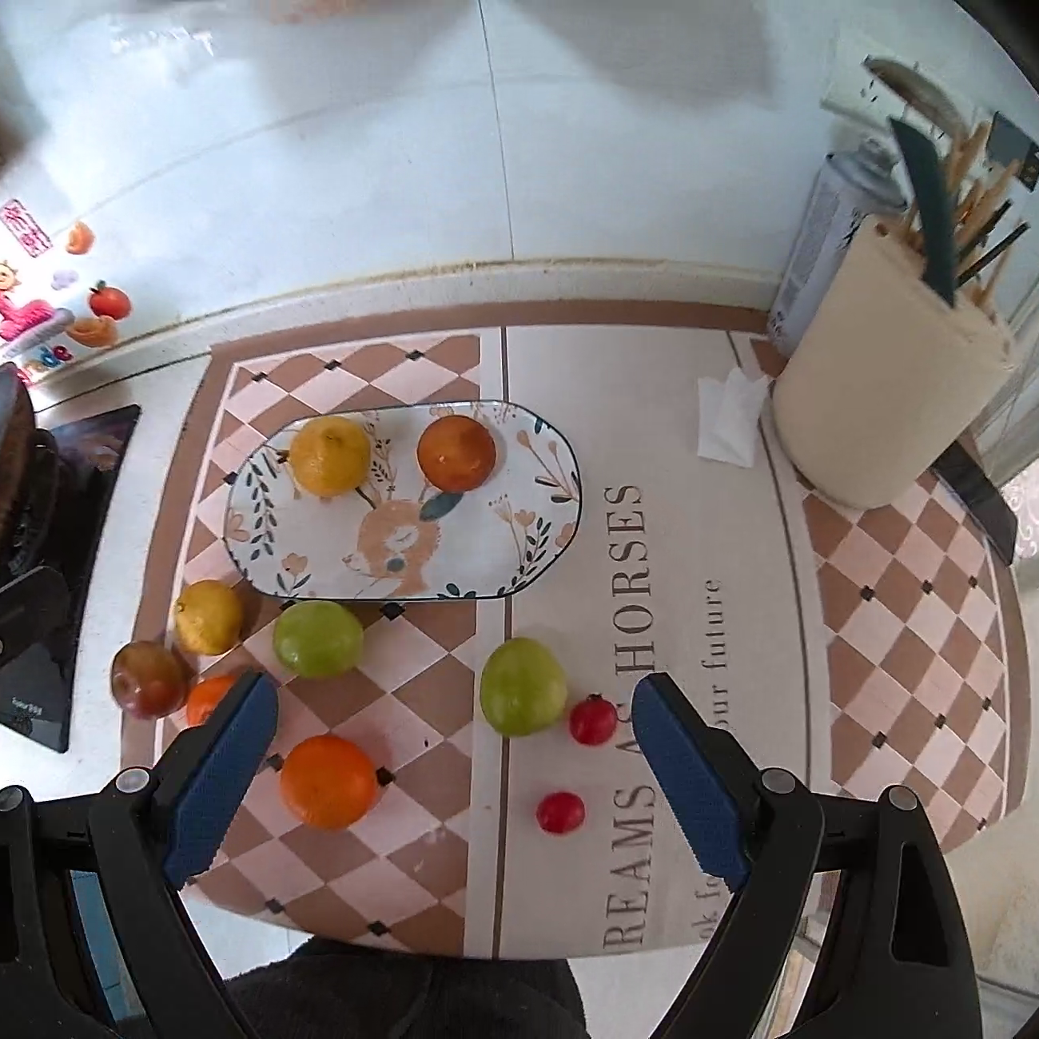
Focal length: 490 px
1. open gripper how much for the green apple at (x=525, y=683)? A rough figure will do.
Just about 53 mm.
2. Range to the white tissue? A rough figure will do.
342 mm.
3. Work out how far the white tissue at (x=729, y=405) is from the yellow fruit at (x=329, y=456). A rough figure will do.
roughly 313 mm
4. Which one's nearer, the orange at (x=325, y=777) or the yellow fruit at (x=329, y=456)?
The orange is nearer.
